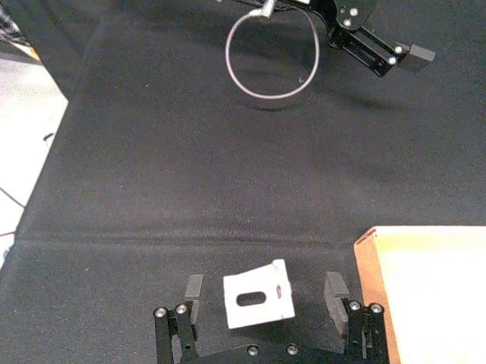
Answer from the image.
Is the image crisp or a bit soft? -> A bit soft and grainy
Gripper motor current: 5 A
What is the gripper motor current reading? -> 5 A
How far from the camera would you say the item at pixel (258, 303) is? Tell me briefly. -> 8.4 inches.
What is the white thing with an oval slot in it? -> It is a small, flat-looking white piece with an oval hole, but its exact purpose isn't clear.
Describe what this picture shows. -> A robot gripper's open fingers are on either side of a small white slotted piece on a dark cloth surface, with a box at the right and another black mechanical device with a looped cable at the top.
